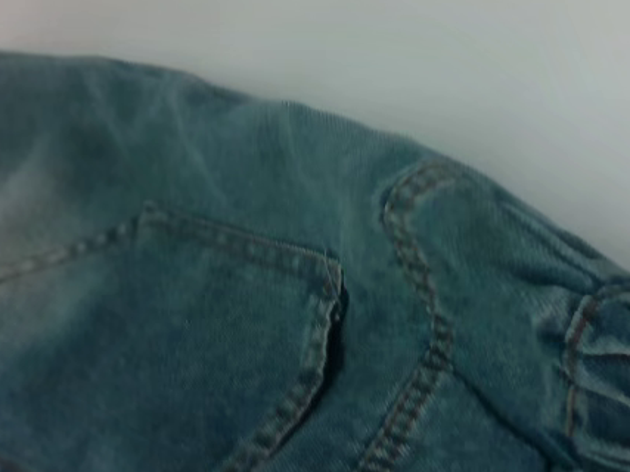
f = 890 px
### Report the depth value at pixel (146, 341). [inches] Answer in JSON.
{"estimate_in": 11.3}

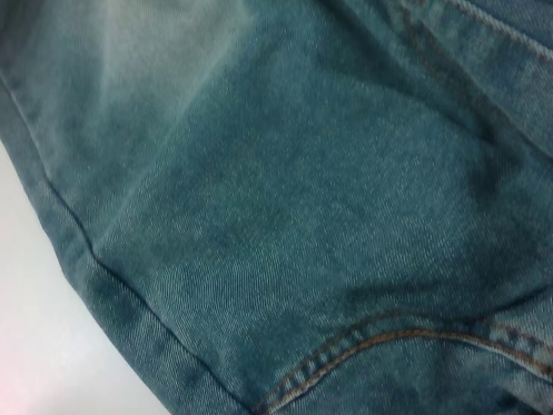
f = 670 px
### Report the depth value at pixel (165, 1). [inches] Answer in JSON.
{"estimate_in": 13.5}

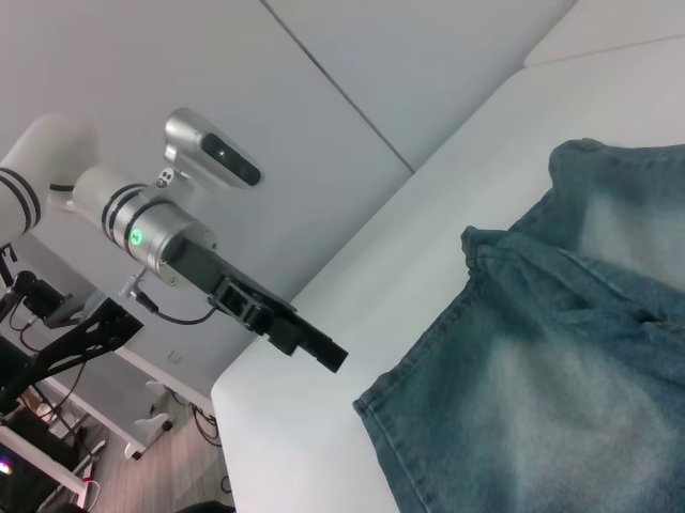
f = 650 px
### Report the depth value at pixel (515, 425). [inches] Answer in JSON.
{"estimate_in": 15.7}

